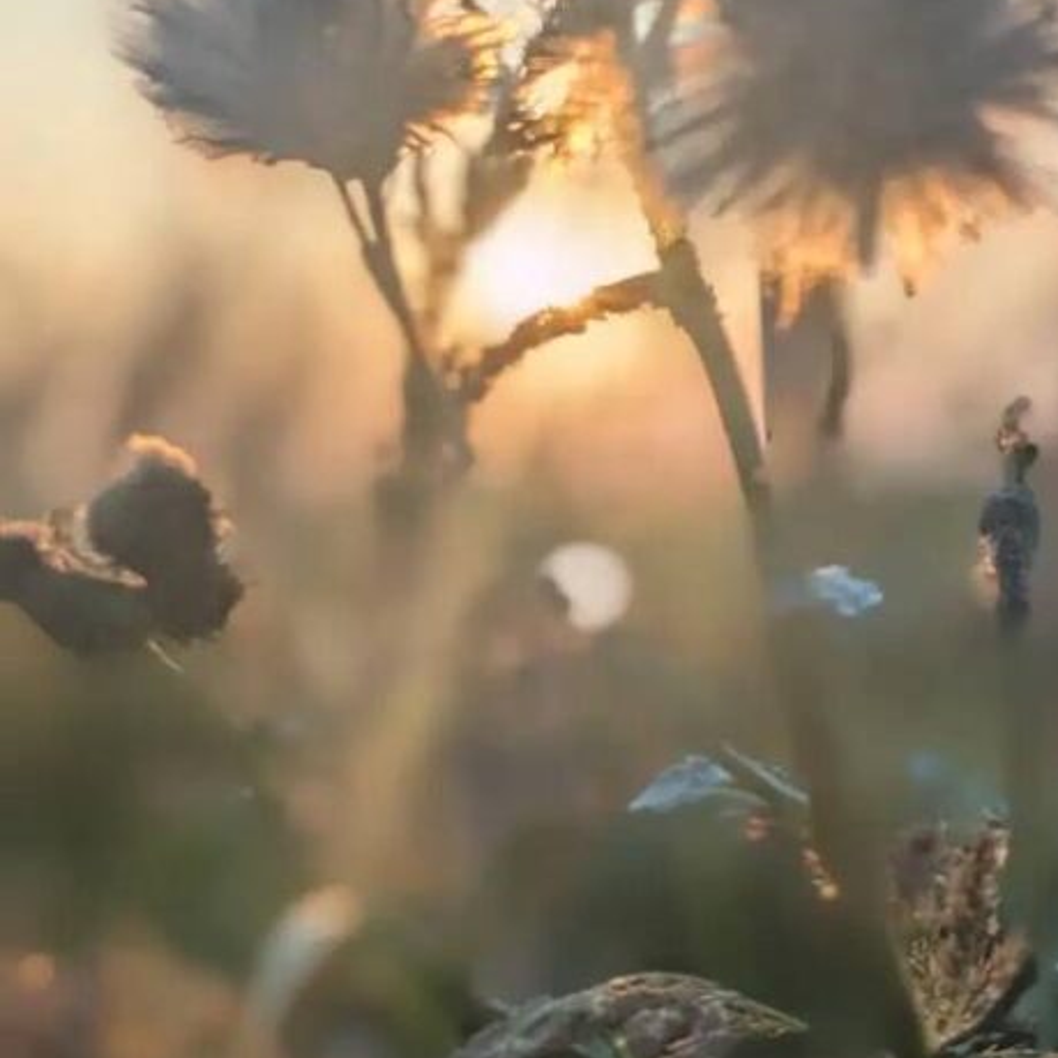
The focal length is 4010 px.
the wilted flower bud located at (298, 47) camera range = 258mm.
camera range to the dried flower head located at (886, 31) = 239mm.
the hairy stem located at (784, 628) depth value = 244mm.
the point at (61, 572) depth from viewpoint = 272mm.
